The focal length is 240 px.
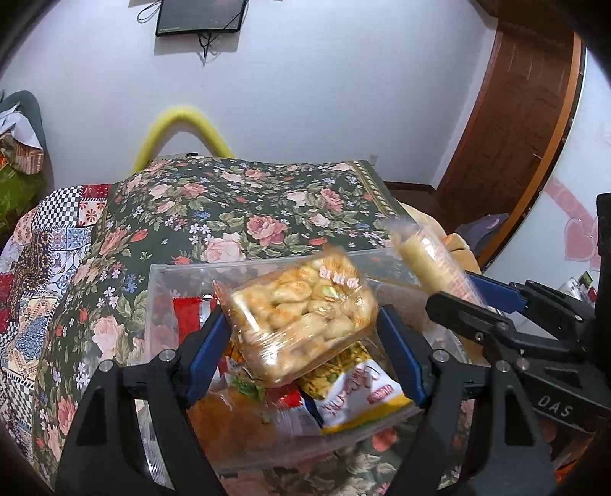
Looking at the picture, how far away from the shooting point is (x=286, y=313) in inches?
3.73

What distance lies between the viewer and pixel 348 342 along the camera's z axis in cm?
9.9

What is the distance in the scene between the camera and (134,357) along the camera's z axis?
0.16 metres

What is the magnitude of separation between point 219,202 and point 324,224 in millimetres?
175

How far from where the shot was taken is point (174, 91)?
2.661 ft

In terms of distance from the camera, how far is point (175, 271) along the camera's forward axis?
16.7cm

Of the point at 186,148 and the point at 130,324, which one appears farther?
the point at 186,148

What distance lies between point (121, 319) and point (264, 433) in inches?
7.47

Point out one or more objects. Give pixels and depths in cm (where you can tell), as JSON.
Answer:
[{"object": "floral cloth", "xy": [236, 206], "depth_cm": 36.7}, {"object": "clear plastic bin", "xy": [183, 269]}]

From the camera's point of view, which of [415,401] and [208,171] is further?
[208,171]

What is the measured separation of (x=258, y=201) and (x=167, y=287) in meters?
0.27

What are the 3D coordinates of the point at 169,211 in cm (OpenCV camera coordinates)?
(-19.8, -5.0, 29.8)

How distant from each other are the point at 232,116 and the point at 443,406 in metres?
1.30

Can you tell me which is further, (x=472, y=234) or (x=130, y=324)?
(x=472, y=234)

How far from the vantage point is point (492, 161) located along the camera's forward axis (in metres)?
1.35

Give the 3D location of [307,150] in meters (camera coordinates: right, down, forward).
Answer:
(0.011, -0.591, 1.363)

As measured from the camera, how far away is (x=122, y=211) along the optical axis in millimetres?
312

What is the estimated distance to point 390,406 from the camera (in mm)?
123
